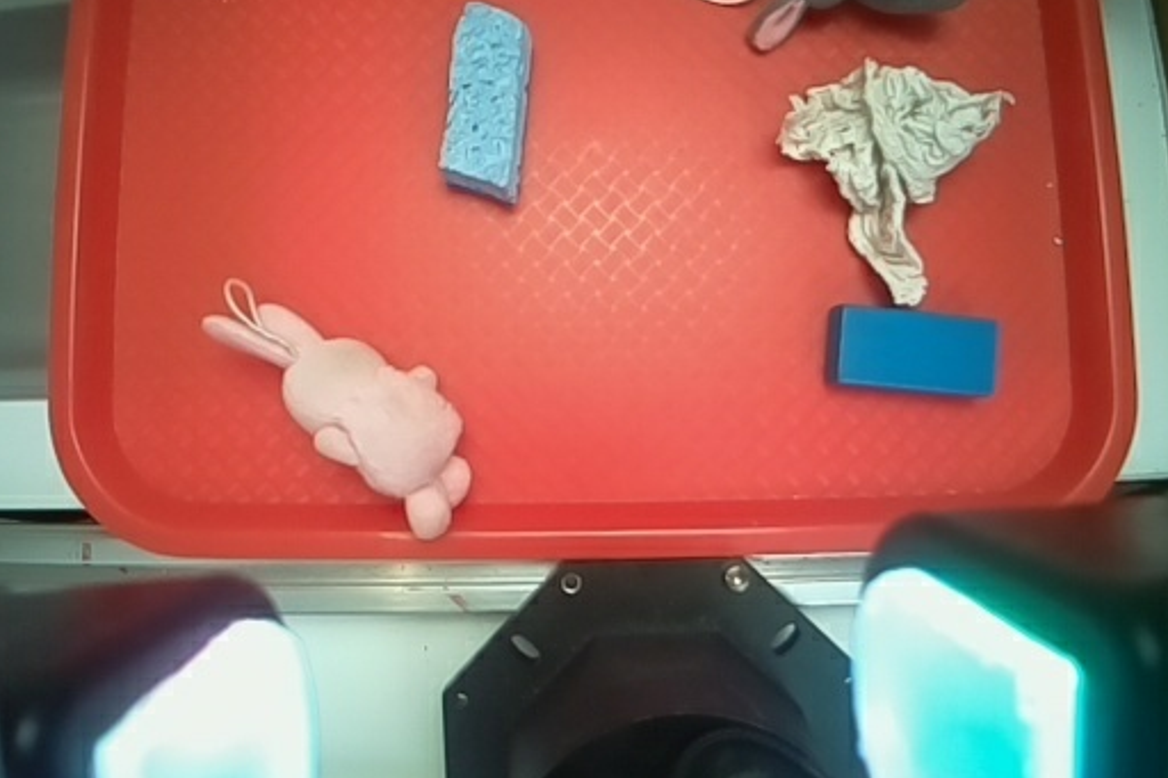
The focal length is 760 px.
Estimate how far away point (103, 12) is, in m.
0.286
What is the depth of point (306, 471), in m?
0.283
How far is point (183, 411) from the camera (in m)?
0.283
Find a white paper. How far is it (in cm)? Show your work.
Pixel: (883, 147)
Edge pixels: (782, 122), (934, 190)
Span in the image = sqrt((934 - 782)^2 + (190 - 122)^2) = 167 px
Actual span: about 6.2 cm
Distance from the camera = focal length * actual span / span in the image = 760 * 6.2 / 167 = 28.2 cm
